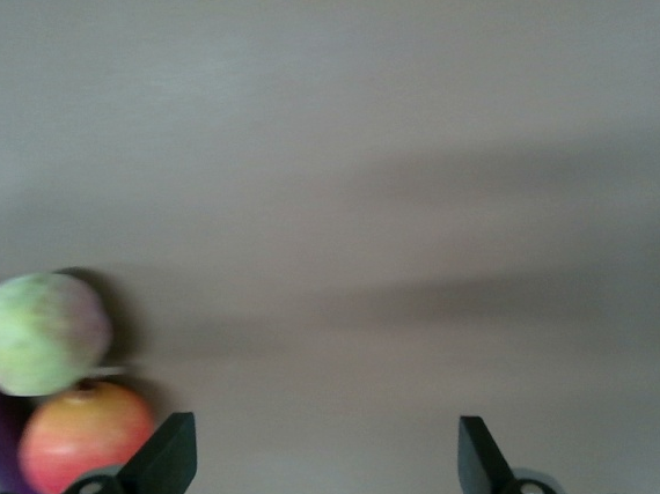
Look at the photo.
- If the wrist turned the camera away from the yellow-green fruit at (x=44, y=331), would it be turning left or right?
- Right
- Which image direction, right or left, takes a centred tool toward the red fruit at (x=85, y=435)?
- Left
